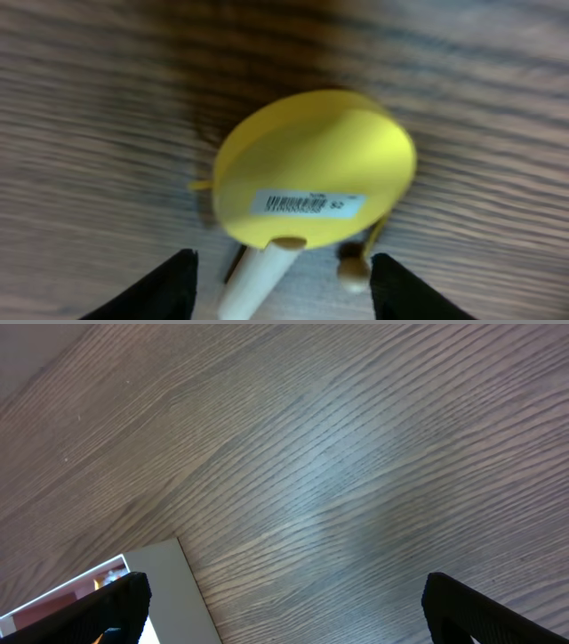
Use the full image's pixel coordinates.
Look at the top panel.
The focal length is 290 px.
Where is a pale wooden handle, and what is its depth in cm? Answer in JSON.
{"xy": [258, 280], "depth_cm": 9.3}
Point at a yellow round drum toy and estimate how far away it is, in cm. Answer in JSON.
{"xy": [316, 178], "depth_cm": 6.5}
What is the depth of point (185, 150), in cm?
8.5
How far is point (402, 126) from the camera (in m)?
0.075
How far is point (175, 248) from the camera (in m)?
0.111
